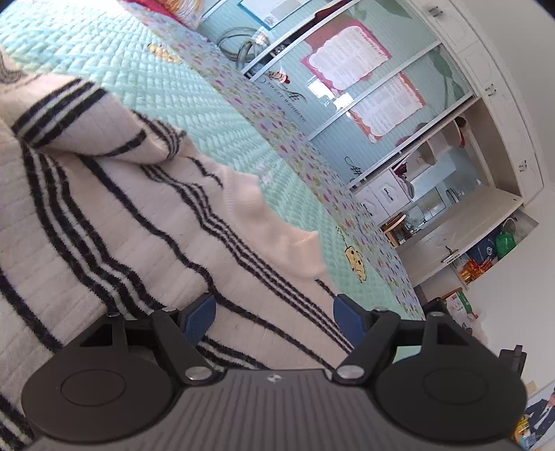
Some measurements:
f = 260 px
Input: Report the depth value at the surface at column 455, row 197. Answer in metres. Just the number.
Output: 3.971
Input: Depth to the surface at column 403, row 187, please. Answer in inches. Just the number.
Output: 79.5
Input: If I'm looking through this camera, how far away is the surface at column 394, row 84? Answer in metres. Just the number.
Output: 1.674
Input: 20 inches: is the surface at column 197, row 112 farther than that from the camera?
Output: No.
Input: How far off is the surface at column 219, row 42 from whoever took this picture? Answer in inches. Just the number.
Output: 67.2
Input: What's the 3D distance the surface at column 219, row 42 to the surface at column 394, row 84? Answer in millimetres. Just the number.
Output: 1503
